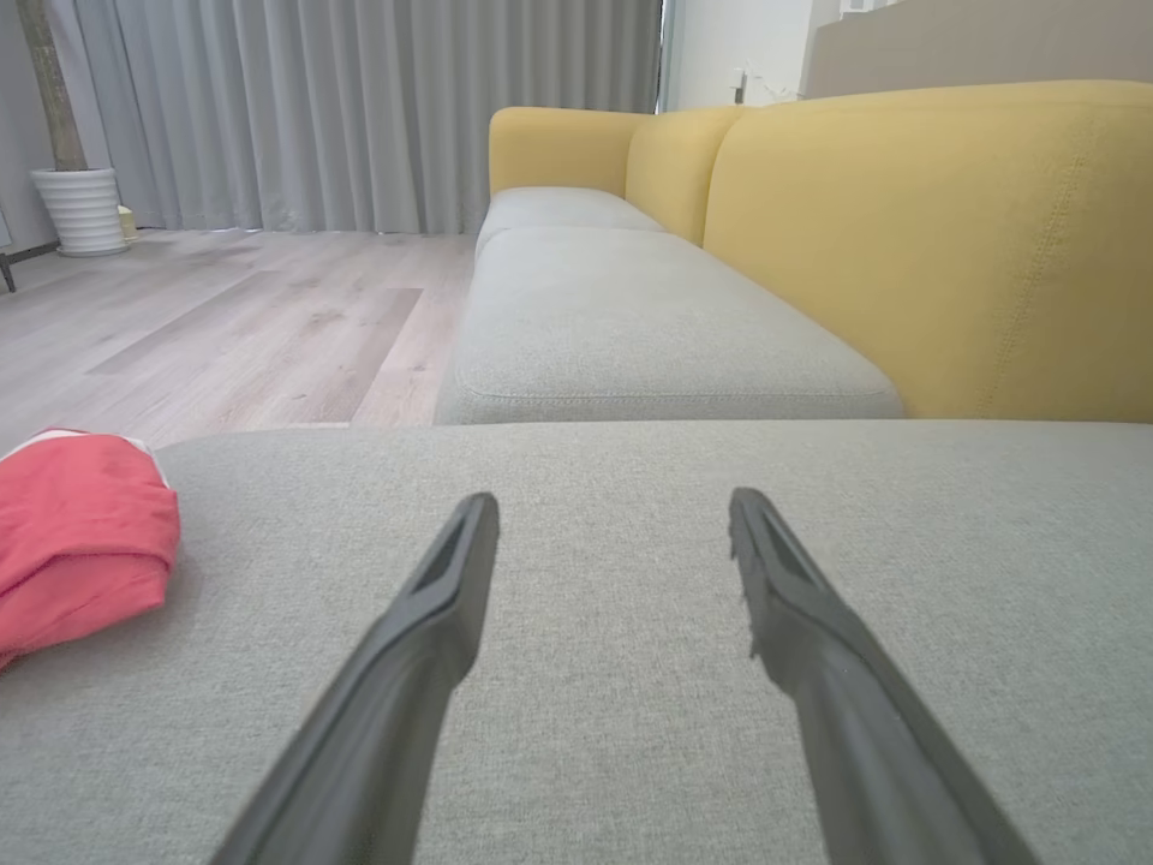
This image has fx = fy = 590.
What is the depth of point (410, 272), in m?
2.645
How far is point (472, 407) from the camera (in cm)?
64.2
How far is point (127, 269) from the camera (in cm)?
245.5
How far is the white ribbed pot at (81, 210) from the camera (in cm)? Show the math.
Real span ≈ 28.6 cm
Opposite edges: (50, 216), (117, 204)
Span in the image = √((117 − 50)² + (216 − 204)²) = 68 px
Depth = focal length × real span ÷ span in the image = 590 × 28.6 ÷ 68 = 248.1 cm
